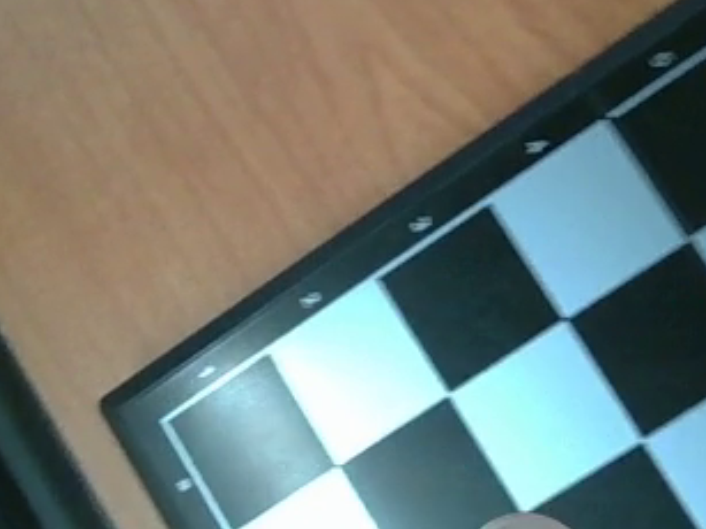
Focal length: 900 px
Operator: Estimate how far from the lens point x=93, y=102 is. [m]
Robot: 0.256 m.
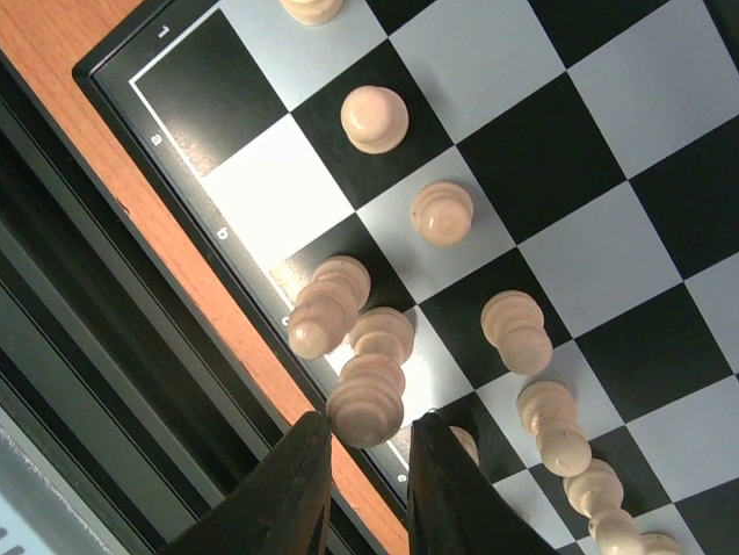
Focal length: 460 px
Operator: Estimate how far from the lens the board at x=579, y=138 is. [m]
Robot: 0.114 m.
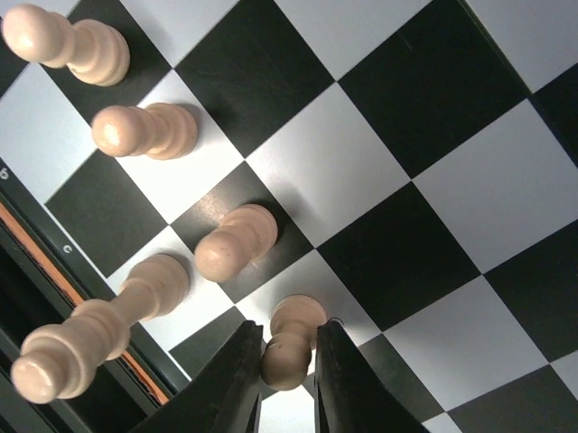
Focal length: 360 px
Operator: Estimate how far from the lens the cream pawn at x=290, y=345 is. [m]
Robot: 0.085 m.
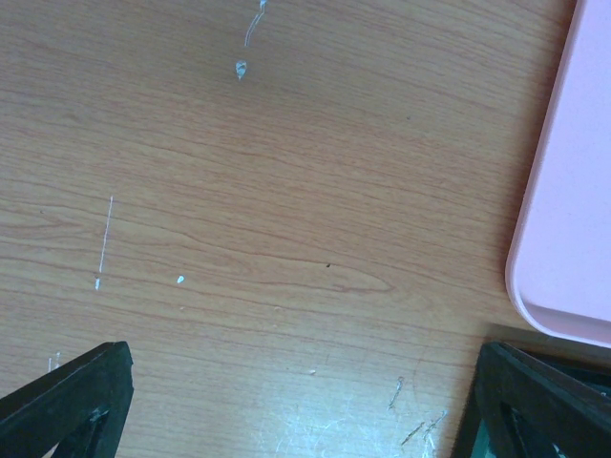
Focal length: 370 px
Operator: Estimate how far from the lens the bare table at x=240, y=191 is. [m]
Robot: 0.184 m.
